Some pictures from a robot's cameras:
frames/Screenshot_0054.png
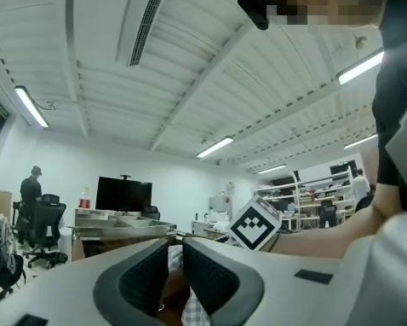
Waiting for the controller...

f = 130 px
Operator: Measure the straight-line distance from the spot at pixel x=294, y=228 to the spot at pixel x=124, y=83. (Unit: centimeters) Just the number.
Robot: 550
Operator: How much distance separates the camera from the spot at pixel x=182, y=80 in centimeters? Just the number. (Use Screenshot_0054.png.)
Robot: 179
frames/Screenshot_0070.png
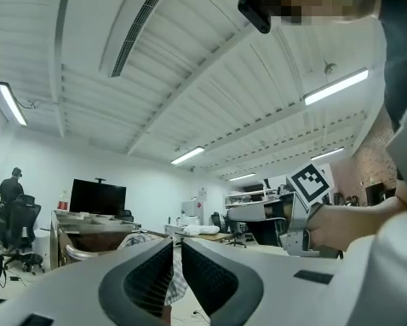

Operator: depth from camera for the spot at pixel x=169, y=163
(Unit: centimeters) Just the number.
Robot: 436
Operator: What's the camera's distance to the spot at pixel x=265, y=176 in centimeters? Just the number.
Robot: 511
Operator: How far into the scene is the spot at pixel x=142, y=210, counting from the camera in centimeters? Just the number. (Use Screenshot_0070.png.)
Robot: 318
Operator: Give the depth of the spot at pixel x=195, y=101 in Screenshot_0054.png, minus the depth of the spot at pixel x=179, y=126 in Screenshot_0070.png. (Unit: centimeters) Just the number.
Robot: -59
